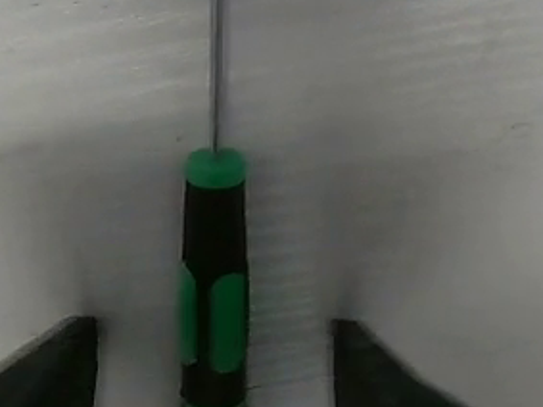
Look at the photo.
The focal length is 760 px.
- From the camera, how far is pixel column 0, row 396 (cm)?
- roughly 9.7 centimetres
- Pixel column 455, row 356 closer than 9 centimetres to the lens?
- no
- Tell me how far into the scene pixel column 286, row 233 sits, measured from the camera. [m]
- roughly 0.138 metres
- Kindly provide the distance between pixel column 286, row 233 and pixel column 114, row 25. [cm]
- roughly 4.7 centimetres
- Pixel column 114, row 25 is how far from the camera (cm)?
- roughly 11.9 centimetres
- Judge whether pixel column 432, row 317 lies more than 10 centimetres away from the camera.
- yes
